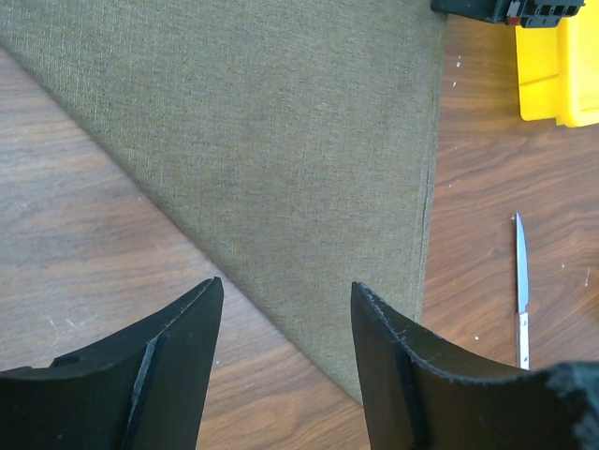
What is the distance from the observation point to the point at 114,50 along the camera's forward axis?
0.23m

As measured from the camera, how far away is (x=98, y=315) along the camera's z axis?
24.1cm

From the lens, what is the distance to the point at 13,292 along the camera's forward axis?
0.724 ft

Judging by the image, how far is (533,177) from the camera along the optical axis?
1.372 feet

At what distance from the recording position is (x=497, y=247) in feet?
1.32

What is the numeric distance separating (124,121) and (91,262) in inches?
3.72

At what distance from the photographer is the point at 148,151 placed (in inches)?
9.54

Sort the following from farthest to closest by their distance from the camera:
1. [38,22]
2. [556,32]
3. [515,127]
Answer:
[515,127]
[556,32]
[38,22]

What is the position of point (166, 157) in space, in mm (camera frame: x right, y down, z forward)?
(-95, -48, 247)

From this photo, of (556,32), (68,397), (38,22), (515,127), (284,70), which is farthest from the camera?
(515,127)

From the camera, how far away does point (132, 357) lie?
0.238 feet

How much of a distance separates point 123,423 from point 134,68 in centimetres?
23.1

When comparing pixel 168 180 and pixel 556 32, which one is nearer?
pixel 168 180

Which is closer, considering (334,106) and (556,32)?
(334,106)

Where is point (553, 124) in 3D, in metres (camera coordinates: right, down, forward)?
(0.291, -0.121, 0.423)

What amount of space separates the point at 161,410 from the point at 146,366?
0.02m

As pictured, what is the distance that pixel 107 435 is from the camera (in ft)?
0.20

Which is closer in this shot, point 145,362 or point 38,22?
point 145,362

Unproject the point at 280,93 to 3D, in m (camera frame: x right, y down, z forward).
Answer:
(-0.019, -0.102, 0.277)

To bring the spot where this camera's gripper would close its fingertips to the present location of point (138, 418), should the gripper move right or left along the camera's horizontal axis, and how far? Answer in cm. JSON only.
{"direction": "left", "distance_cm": 2.5}

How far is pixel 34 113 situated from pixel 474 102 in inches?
14.51

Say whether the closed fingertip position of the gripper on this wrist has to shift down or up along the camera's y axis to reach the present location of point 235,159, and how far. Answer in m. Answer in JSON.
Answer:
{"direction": "up", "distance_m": 0.074}

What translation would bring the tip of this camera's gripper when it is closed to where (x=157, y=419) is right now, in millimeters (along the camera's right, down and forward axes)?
(-25, 19, -66)

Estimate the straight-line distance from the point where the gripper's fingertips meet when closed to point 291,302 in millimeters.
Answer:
156

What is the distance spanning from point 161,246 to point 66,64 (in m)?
0.12

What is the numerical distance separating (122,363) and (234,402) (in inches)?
9.85

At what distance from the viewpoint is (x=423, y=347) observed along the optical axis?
0.08 m
